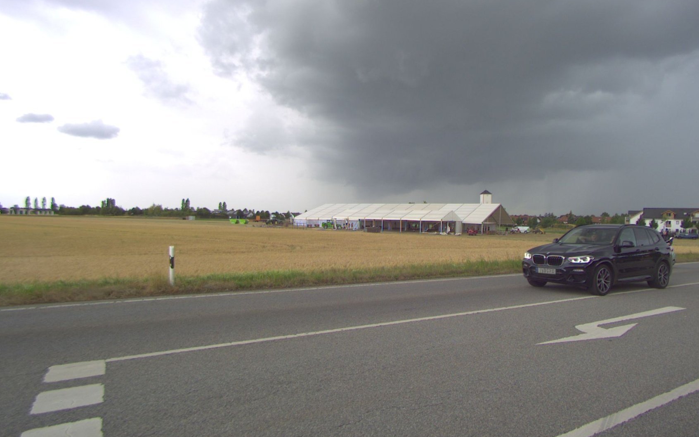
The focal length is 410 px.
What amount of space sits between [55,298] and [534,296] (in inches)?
375

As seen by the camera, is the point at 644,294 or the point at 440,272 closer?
the point at 644,294

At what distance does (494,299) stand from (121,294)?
7.50 meters

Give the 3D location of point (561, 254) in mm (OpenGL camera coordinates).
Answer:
(5622, -930, -10723)

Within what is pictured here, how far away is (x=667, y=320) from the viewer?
6559 mm

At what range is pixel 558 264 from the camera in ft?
34.9

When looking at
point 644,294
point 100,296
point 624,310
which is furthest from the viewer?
point 644,294

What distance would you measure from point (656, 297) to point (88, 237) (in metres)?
35.1

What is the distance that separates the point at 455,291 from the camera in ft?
29.6

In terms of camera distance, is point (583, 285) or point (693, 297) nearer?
point (693, 297)

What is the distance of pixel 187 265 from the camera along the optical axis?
14.1 metres

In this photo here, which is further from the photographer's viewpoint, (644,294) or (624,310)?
(644,294)

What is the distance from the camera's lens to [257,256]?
17273 mm

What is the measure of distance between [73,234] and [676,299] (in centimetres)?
3937

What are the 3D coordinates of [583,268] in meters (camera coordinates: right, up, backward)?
(6.00, -1.22, -10.34)

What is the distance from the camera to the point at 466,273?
12842 mm

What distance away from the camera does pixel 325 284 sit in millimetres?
10056

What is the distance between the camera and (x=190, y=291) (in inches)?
344

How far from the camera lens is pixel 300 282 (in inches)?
401

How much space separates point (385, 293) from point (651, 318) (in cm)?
472

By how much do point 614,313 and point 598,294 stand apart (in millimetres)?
2092

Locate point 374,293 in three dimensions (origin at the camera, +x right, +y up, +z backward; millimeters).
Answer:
(552, -1573, -8860)

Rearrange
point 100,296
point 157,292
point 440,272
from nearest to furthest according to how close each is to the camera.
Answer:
point 100,296 < point 157,292 < point 440,272
